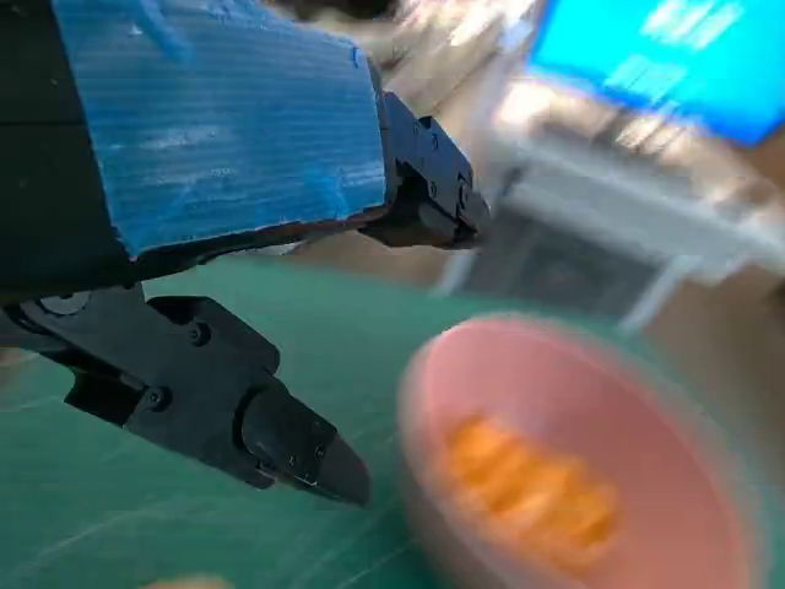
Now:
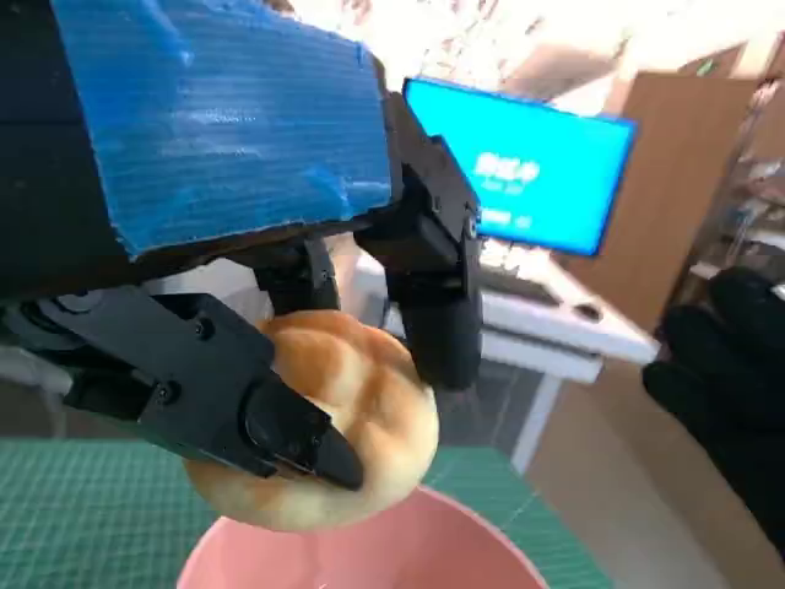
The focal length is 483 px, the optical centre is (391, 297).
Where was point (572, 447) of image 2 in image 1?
[661, 343]
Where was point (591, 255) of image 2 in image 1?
[754, 141]
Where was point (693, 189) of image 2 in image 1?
out of view
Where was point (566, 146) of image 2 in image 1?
out of view
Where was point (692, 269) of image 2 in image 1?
out of view
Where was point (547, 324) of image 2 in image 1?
[682, 214]
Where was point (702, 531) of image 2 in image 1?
[781, 445]
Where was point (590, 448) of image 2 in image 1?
[680, 348]
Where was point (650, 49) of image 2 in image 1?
out of view
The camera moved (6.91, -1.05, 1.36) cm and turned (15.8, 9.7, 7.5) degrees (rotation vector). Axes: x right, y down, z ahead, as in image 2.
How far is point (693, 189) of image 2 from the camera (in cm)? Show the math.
In image 1: out of view, so can't triangulate
Depth by eye: about 309.0 cm
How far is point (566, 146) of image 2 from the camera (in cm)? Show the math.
In image 1: out of view, so can't triangulate
Depth by eye: about 121.6 cm
